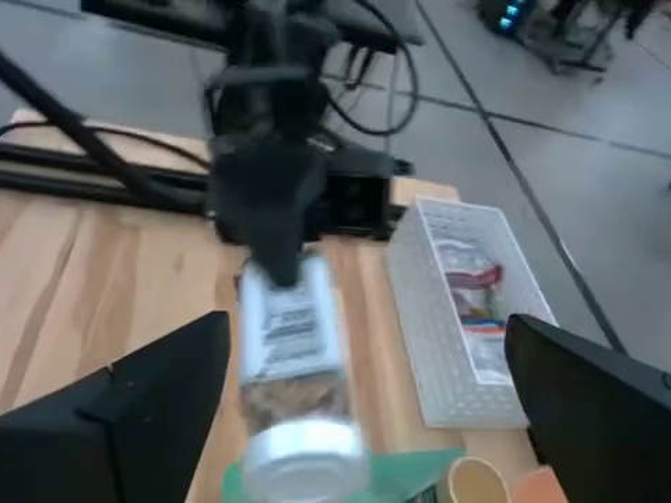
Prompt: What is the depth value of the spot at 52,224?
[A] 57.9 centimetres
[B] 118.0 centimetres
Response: A

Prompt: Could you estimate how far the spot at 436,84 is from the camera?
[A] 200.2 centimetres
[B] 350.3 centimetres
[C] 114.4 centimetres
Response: B

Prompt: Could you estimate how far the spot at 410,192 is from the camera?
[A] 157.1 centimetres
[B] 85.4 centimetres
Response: B

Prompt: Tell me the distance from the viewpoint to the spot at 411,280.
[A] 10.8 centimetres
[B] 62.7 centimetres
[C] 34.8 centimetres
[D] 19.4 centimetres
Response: B

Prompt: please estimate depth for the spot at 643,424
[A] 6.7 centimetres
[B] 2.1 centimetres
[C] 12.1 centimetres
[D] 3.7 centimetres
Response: A

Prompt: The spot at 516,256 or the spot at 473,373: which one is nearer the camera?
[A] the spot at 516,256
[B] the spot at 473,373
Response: B

